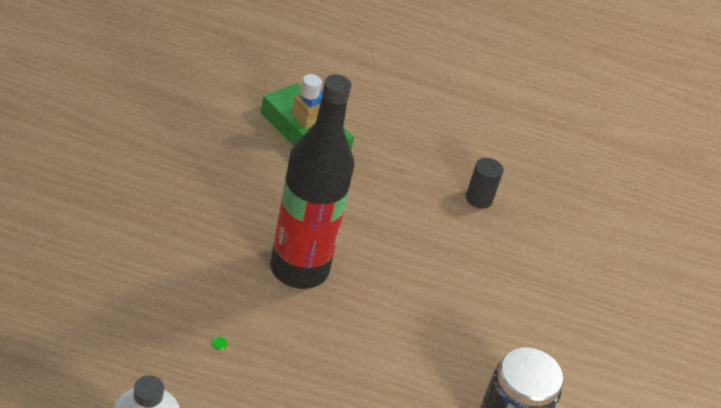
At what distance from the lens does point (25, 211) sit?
1.58 metres

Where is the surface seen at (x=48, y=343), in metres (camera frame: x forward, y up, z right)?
(1.447, -0.159, -0.355)

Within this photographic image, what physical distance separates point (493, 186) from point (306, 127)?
0.27 meters

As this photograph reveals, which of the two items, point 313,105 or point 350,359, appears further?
point 313,105

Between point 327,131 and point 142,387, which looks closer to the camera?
point 142,387

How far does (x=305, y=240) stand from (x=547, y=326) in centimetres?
33.3

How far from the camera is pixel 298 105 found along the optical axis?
1726mm

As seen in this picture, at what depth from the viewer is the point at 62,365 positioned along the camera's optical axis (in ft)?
4.69

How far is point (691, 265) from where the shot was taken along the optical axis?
172.0 centimetres

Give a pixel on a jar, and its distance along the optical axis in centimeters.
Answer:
[525,381], 139.0 centimeters

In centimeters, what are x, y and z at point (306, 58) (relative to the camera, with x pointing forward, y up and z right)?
(189.2, 21.7, -8.0)

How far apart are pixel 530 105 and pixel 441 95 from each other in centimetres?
13.6

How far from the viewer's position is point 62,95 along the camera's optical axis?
1.74 m

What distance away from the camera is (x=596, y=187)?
179.9 centimetres

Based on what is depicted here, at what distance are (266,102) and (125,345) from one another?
0.45m

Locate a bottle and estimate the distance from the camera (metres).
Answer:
[315,194], 1.454 metres

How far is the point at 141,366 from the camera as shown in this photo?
4.745 feet

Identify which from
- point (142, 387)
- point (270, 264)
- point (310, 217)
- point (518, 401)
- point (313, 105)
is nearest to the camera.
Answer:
point (142, 387)

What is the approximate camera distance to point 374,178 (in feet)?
5.69
